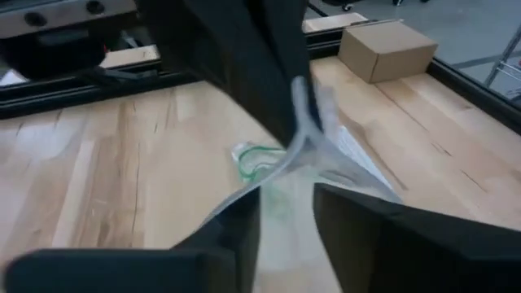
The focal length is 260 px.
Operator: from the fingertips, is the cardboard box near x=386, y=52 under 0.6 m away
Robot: yes
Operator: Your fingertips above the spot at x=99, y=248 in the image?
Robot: yes
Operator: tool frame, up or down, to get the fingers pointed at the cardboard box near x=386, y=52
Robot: up
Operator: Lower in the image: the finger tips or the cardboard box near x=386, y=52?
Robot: the finger tips
